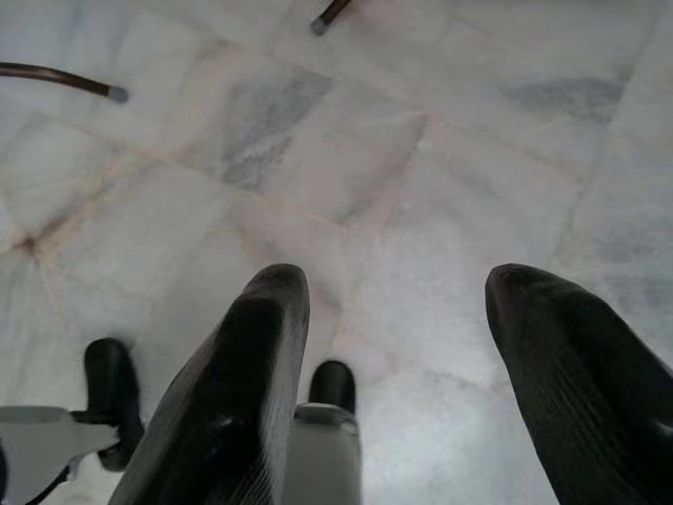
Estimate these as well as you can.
| distance camera to pixel <491, 449> | 0.631 m |
| pixel <491, 449>–pixel <168, 83> distance | 0.835 m |
| farther from viewpoint pixel <376, 347> vs pixel <168, 83> | Pixel <168, 83> |
| pixel <389, 206> camera depth | 0.708 m |
| pixel <75, 207> camera depth | 0.742 m |
